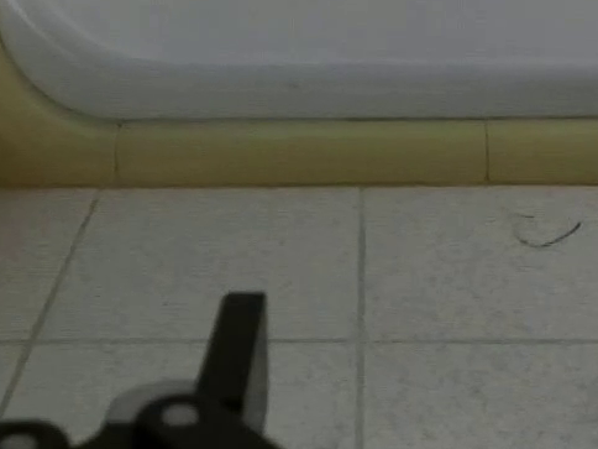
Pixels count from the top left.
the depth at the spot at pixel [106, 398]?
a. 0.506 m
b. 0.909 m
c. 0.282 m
c. 0.282 m
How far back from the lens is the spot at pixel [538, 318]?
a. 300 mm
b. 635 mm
a. 300 mm
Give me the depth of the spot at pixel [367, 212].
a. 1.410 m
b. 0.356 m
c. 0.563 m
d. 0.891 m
b. 0.356 m
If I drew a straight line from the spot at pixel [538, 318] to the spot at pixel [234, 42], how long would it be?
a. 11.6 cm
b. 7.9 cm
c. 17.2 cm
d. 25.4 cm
c. 17.2 cm
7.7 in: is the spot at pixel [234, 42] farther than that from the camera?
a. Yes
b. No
a. Yes
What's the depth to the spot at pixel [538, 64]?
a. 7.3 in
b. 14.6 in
b. 14.6 in
